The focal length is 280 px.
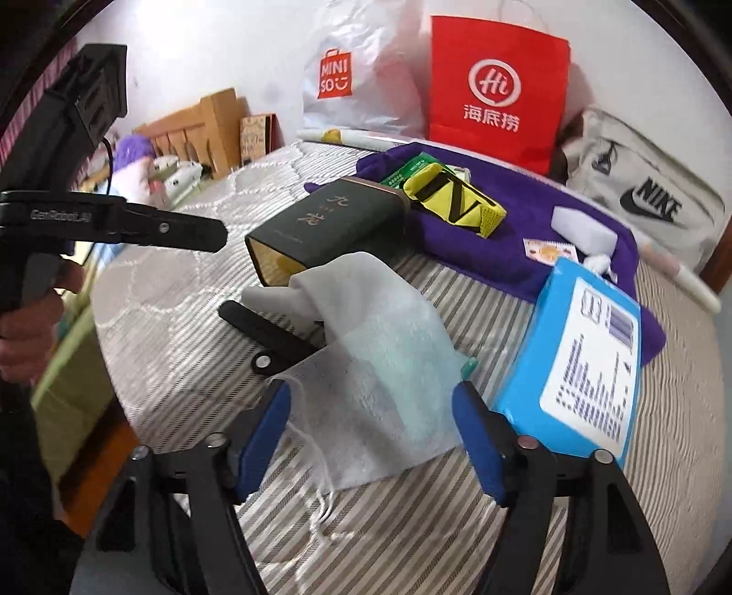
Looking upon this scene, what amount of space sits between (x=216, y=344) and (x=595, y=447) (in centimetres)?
26.6

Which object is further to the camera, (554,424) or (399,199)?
(399,199)

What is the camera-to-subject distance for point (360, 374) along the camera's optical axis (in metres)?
0.147

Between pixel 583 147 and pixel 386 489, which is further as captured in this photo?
pixel 583 147

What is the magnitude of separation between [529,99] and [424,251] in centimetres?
33.5

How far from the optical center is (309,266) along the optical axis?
170 millimetres

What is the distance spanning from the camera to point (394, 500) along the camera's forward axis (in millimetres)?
138

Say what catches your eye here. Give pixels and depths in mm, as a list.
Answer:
- thin white cloth (375,366): 147 mm
- wooden headboard (197,133): 809 mm
- blue tissue pack (581,366): 121 mm

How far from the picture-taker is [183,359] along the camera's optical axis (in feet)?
0.646

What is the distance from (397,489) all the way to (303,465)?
0.194 feet

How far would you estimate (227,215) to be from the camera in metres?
0.334

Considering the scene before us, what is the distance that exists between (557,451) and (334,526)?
12.6 cm

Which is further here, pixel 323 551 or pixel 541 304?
pixel 541 304

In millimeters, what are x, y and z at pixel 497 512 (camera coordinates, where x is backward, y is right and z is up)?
(-127, 76, -122)

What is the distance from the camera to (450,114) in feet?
1.277

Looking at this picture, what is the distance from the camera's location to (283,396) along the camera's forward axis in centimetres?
9.9

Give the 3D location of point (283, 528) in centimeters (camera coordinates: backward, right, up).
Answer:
(-12.5, -5.3, -12.9)

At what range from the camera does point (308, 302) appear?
0.158m
